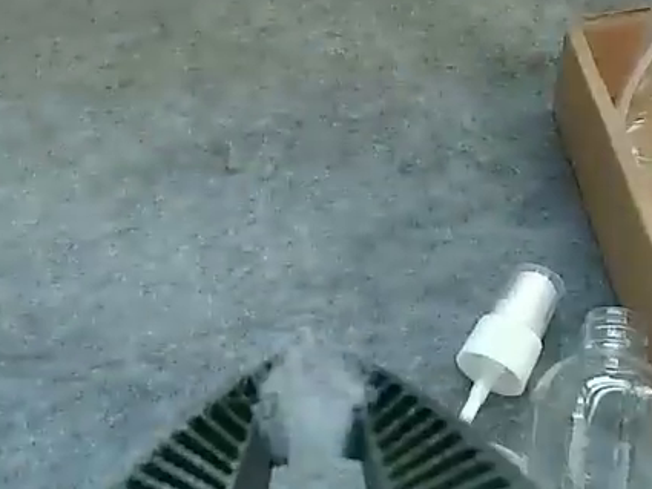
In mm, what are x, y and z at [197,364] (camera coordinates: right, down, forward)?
(-45, 42, 239)

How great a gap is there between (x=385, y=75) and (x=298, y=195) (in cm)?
7.3

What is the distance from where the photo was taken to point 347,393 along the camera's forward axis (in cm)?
11.7

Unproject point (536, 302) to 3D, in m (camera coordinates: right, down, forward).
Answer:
(0.068, 0.019, 0.225)

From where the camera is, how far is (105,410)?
23.3 cm

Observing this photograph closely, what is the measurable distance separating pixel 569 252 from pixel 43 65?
24.9 cm

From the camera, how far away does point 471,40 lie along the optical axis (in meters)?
0.31

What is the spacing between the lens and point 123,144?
297mm

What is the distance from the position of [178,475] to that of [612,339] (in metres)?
0.15

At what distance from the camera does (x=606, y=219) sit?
0.24 meters

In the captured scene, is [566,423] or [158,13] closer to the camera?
[566,423]

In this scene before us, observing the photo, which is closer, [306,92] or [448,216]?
[448,216]

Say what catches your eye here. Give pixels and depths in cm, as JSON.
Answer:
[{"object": "grey worktop", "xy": [63, 135], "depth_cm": 30.3}]

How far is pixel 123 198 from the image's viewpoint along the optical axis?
11.08 inches

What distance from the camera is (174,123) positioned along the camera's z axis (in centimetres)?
30.2

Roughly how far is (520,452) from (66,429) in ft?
0.49

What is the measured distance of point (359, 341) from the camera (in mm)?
239

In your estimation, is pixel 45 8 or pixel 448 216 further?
pixel 45 8
